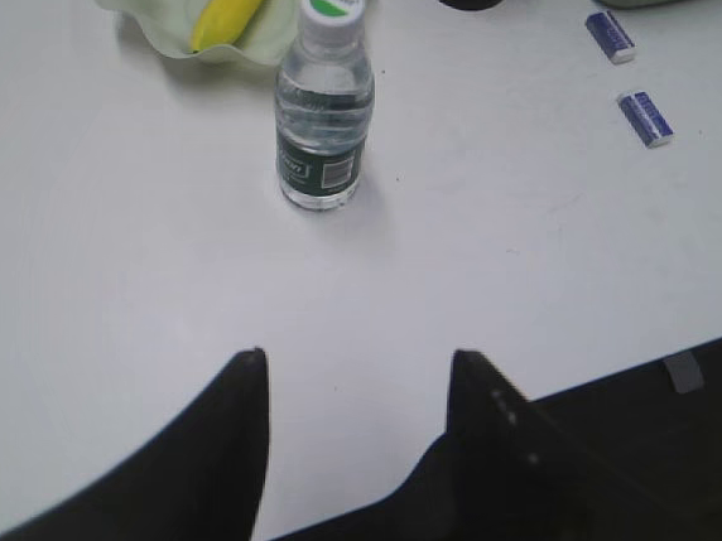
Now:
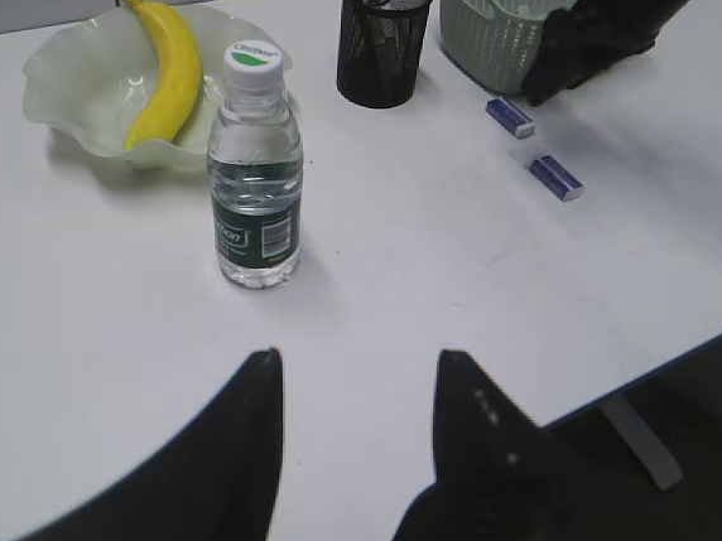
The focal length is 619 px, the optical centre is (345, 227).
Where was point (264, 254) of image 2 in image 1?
[323, 185]
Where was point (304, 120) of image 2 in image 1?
[383, 18]
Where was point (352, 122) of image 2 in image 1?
[434, 26]
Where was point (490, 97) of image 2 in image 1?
[594, 9]
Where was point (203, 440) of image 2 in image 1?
on the gripper
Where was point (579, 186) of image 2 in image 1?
[669, 133]
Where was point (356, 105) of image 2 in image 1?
[442, 4]
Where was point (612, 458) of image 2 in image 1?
hidden
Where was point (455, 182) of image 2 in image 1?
[533, 112]
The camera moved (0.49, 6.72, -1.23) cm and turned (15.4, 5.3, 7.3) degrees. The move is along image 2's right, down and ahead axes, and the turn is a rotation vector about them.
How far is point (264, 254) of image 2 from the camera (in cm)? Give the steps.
In image 1: (323, 185)
Lens distortion: small
Without the rotation = (323, 185) rotated by (-15.4, -5.3, -7.3) degrees = (270, 360)
Parallax in y = 360 − 254 = 106 px
Pixels from centre = 360 − 227 = 133 px
Depth = (focal length × move down − pixels from centre × move ahead) ÷ parallax = (619 × 6.72 − 133 × (-1.23)) ÷ 106 = (4159.68 − (-163.59)) ÷ 106 = 4323.27 ÷ 106 = 40.8 cm
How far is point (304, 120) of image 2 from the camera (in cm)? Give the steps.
In image 1: (383, 18)
Lens distortion: small
Without the rotation = (383, 18) rotated by (-15.4, -5.3, -7.3) degrees = (310, 192)
Parallax in y = 192 − 120 = 72 px
Pixels from centre = 192 − 227 = -35 px
Depth = (focal length × move down − pixels from centre × move ahead) ÷ parallax = (619 × 6.72 − (-35) × (-1.23)) ÷ 72 = (4159.68 − 43.05) ÷ 72 = 4116.63 ÷ 72 = 57.2 cm
